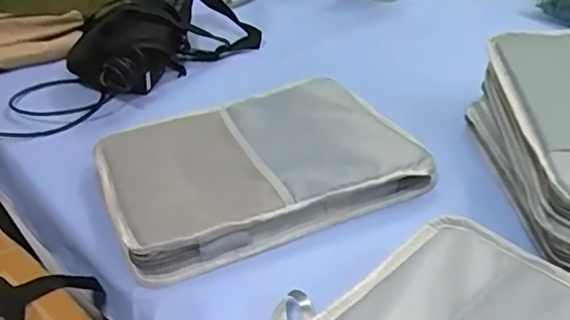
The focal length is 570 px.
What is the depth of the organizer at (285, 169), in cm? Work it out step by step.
Edge pixels: (117, 235), (412, 136)
Physical span: about 32.8 cm
Apparent span = sqrt((412 - 117)^2 + (235 - 136)^2) = 311 px
Distance from the camera = focal length * physical span / apparent span = 570 * 32.8 / 311 = 60.1 cm
